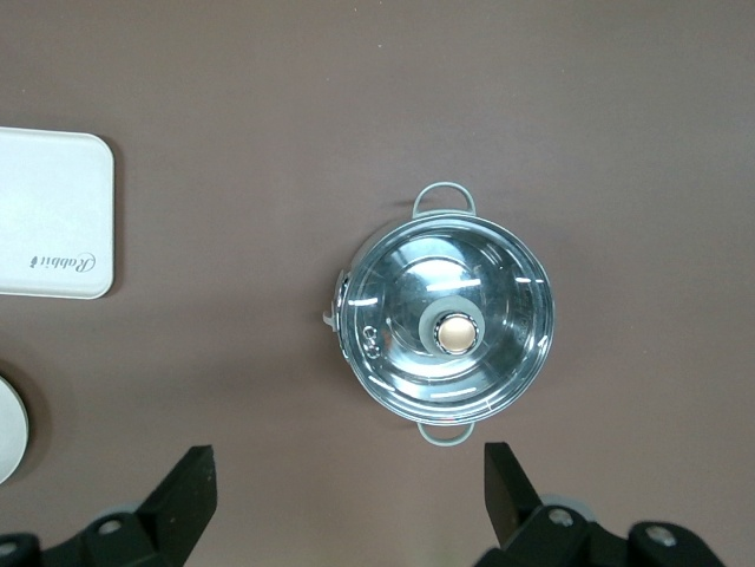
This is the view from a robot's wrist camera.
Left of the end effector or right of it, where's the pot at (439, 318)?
Confirmed: right.
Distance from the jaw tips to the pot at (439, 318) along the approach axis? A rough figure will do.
About 30 cm along the axis.
